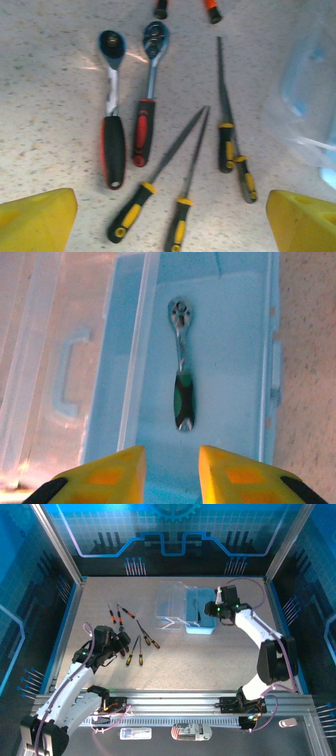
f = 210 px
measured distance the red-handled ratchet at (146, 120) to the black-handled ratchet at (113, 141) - 4 cm
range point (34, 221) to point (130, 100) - 16 cm
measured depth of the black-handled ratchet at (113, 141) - 18 cm
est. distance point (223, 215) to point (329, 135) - 26 cm
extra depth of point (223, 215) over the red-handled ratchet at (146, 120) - 5 cm
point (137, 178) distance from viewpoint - 21 cm
